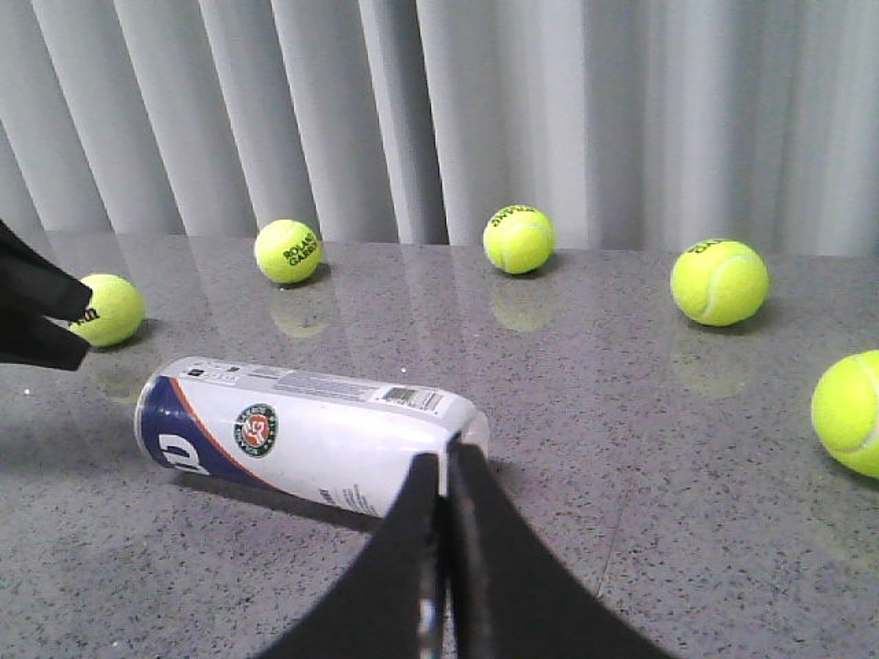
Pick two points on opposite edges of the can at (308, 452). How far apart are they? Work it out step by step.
Physical span ≈ 7.0 cm
Endpoints: (302, 497), (319, 373)
Span in the image = √((319 - 302)² + (497 - 373)²) = 125 px
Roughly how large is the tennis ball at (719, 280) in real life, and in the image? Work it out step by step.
Physical span ≈ 6.4 cm
Endpoints: (719, 239), (719, 326)
Span in the image = 326 - 239 = 87 px
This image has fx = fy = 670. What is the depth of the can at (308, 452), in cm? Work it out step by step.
Depth = focal length × physical span / span in the image = 670 × 7.0 / 125 = 37.5 cm
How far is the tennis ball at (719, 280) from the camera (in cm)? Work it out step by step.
Depth = focal length × physical span / span in the image = 670 × 6.4 / 87 = 49.3 cm
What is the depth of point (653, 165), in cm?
68.7
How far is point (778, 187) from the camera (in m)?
0.647
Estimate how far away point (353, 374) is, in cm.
53.9
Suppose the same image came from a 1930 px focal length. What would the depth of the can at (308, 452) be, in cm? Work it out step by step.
Depth = focal length × physical span / span in the image = 1930 × 7.0 / 125 = 108.1 cm
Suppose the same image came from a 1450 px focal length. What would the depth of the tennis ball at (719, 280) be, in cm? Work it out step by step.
Depth = focal length × physical span / span in the image = 1450 × 6.4 / 87 = 106.7 cm
